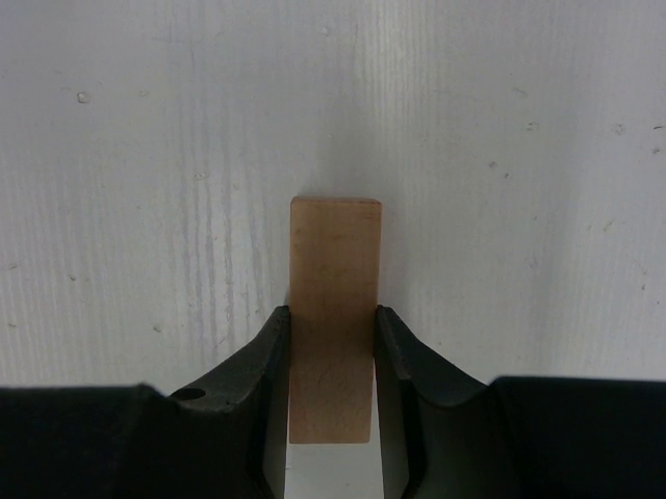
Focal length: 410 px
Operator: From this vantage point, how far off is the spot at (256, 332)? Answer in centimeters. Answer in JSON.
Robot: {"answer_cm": 15.0}
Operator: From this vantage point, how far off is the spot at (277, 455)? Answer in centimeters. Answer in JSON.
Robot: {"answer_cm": 8.3}
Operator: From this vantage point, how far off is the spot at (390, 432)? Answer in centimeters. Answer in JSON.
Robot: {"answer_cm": 8.2}
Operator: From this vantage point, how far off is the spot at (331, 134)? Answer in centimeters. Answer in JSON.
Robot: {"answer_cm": 13.6}
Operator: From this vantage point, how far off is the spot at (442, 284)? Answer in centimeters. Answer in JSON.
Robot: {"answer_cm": 14.6}
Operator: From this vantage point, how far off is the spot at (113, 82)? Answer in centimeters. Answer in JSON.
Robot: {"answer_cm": 13.2}
